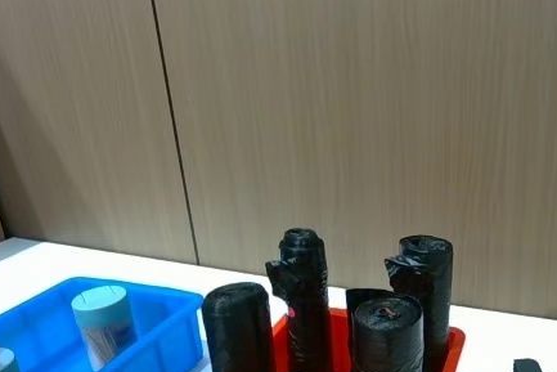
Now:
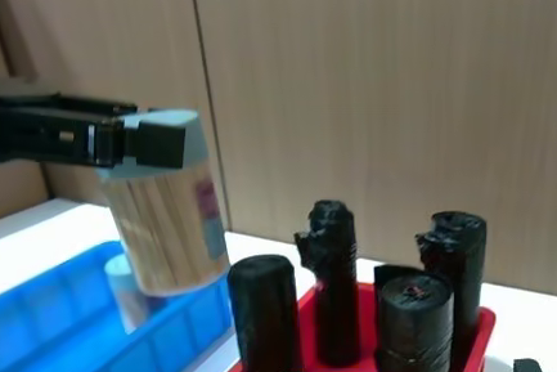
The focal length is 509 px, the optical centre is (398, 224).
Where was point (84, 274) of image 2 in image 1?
[49, 312]
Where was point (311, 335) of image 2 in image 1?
[285, 362]
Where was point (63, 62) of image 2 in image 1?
[22, 98]
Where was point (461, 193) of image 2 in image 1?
[426, 218]
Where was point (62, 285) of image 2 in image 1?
[26, 324]
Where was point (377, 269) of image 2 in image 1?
[349, 293]
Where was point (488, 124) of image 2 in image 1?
[449, 151]
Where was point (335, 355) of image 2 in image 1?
out of view
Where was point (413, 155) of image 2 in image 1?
[379, 182]
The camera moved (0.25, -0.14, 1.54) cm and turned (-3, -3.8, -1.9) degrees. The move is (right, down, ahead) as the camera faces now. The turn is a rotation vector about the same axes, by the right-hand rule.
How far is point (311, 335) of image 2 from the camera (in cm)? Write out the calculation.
Match in image 1: (285, 362)
Lens distortion: small
With the camera's turn undone = (285, 362) rotated by (3, 3.8, 1.9) degrees = (317, 329)
Parallax in x = 317 - 311 = 6 px, too small to triangulate
Depth by eye ~ 48.0 cm
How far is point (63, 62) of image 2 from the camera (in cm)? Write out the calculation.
Match in image 1: (22, 98)
Lens distortion: small
With the camera's turn undone = (22, 98) rotated by (3, 3.8, 1.9) degrees = (71, 64)
Parallax in x = 71 - 63 = 8 px, too small to triangulate
Depth by eye ~ 76.0 cm
